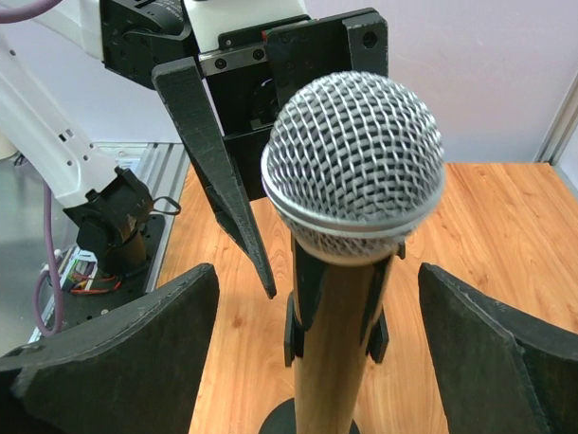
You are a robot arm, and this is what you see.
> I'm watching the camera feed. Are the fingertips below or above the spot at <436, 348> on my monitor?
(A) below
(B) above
(B) above
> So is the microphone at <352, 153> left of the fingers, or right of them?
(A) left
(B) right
(B) right
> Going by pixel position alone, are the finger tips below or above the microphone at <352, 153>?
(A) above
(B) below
(B) below
